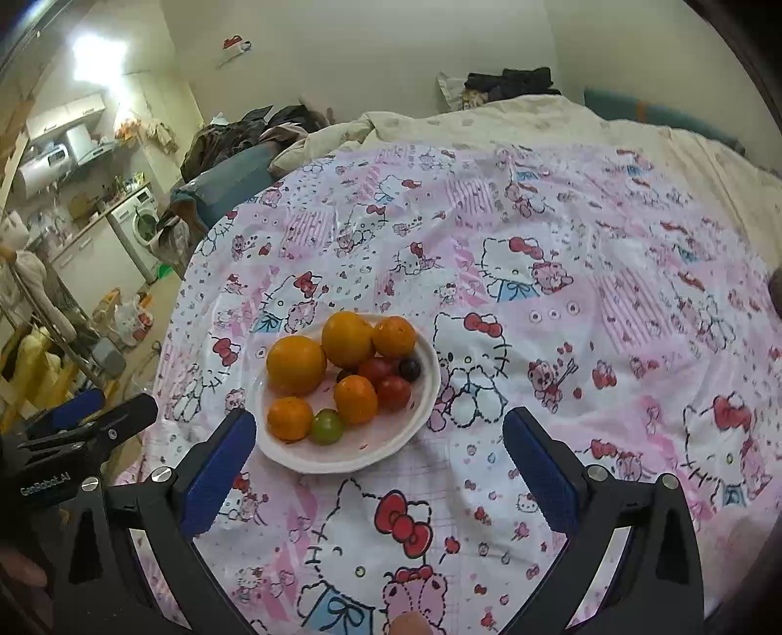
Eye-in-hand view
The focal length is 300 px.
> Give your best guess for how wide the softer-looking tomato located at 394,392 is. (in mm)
From the image, the width of the softer-looking tomato located at 394,392 is estimated at 31 millimeters.
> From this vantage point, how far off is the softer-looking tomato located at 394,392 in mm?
The softer-looking tomato located at 394,392 lies at roughly 265 millimeters from the camera.
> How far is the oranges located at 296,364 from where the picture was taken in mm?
Relative to the camera, the oranges located at 296,364 sit at a depth of 289 millimeters.
